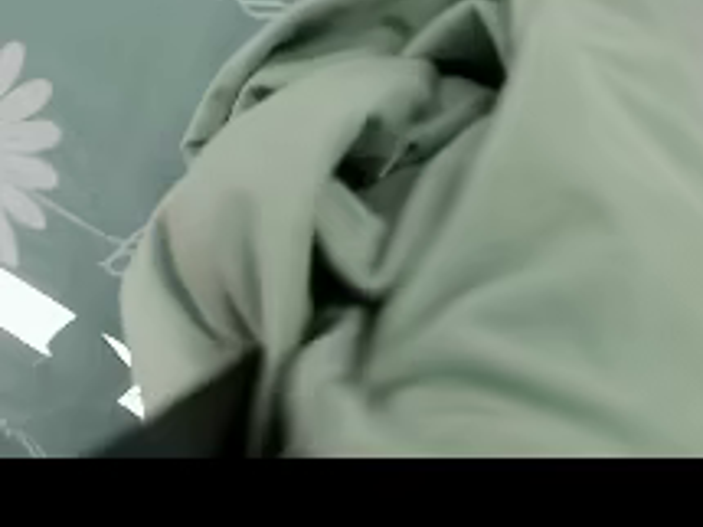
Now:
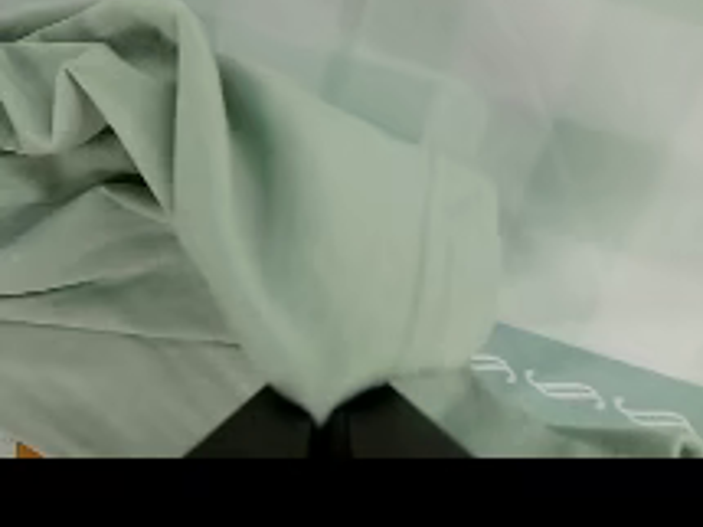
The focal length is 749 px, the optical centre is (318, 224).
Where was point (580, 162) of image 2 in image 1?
out of view
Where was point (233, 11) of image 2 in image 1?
out of view
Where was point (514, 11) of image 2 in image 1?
out of view
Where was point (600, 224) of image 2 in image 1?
out of view
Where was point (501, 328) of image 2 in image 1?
out of view
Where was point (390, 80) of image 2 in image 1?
out of view
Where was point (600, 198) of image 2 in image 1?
out of view
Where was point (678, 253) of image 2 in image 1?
out of view
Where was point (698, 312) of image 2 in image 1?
out of view
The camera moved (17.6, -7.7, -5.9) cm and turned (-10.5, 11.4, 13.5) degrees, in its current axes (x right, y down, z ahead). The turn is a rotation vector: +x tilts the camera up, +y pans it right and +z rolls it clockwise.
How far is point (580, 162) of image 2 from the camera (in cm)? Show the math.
Same point in image 1: out of view, so can't triangulate
Estimated depth: about 25.9 cm
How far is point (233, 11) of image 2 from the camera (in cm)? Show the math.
Same point in image 1: out of view, so can't triangulate
Estimated depth: about 25.6 cm
